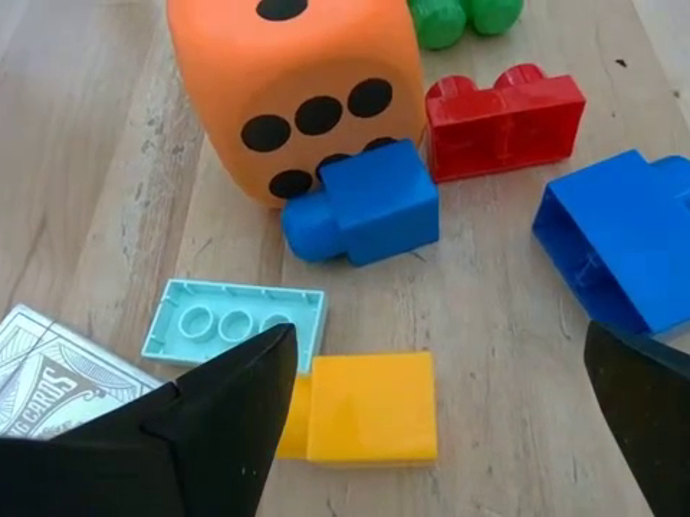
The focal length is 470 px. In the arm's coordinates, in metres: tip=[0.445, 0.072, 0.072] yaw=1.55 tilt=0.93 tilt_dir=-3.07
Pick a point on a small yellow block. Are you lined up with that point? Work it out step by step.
Small yellow block: at (371, 402)
Spot straight below the gripper: (445, 410)
Offset right in the picture ≈ -0.022 m
Offset up in the picture ≈ -0.004 m
Picture right, in the arm's axes = (cos(yaw), sin(yaw)) = (cos(1.55), sin(1.55)) = (0.021, 1.000)
Picture up, in the arm's axes = (-sin(yaw), cos(yaw)) = (-1.000, 0.021)
Move = offset right · picture right + offset up · picture up = -0.022 · (0.021, 1.000) + (-0.004) · (-1.000, 0.021) = (0.004, -0.022) m
Goal = tip + move = (0.445, 0.072) + (0.004, -0.022) = (0.449, 0.050) m
Length of the move = √(0.004² + (-0.022)²) = 0.022 m
Lined up (within 0.02 m)? 0.022 ≥ 0.02, so no
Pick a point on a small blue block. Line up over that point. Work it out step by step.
Small blue block: at (368, 217)
Spot straight below the gripper: (445, 410)
Offset right in the picture ≈ -0.023 m
Offset up in the picture ≈ 0.061 m
Picture right, in the arm's axes = (cos(yaw), sin(yaw)) = (cos(1.55), sin(1.55)) = (0.021, 1.000)
Picture up, in the arm's axes = (-sin(yaw), cos(yaw)) = (-1.000, 0.021)
Move = offset right · picture right + offset up · picture up = -0.023 · (0.021, 1.000) + 0.061 · (-1.000, 0.021) = (-0.061, -0.022) m
Goal = tip + move = (0.445, 0.072) + (-0.061, -0.022) = (0.384, 0.050) m
Length of the move = √((-0.061)² + (-0.022)²) = 0.065 m
Lined up already (within 0.02 m)? 0.065 ≥ 0.02, so no
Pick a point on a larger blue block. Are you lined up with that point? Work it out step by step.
Larger blue block: at (656, 267)
Spot straight below the gripper: (445, 410)
Offset right in the picture ≈ 0.071 m
Offset up in the picture ≈ 0.035 m
Picture right, in the arm's axes = (cos(yaw), sin(yaw)) = (cos(1.55), sin(1.55)) = (0.021, 1.000)
Picture up, in the arm's axes = (-sin(yaw), cos(yaw)) = (-1.000, 0.021)
Move = offset right · picture right + offset up · picture up = 0.071 · (0.021, 1.000) + 0.035 · (-1.000, 0.021) = (-0.034, 0.072) m
Goal = tip + move = (0.445, 0.072) + (-0.034, 0.072) = (0.411, 0.144) m
Length of the move = √((-0.034)² + 0.072²) = 0.080 m
Lined up (within 0.02 m)? 0.080 ≥ 0.02, so no
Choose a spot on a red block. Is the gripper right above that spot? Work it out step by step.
Red block: at (505, 127)
Spot straight below the gripper: (445, 410)
Offset right in the picture ≈ 0.031 m
Offset up in the picture ≈ 0.105 m
Picture right, in the arm's axes = (cos(yaw), sin(yaw)) = (cos(1.55), sin(1.55)) = (0.021, 1.000)
Picture up, in the arm's axes = (-sin(yaw), cos(yaw)) = (-1.000, 0.021)
Move = offset right · picture right + offset up · picture up = 0.031 · (0.021, 1.000) + 0.105 · (-1.000, 0.021) = (-0.104, 0.033) m
Goal = tip + move = (0.445, 0.072) + (-0.104, 0.033) = (0.341, 0.105) m
Length of the move = √((-0.104)² + 0.033²) = 0.109 m
Lined up (within 0.02 m)? 0.109 ≥ 0.02, so no
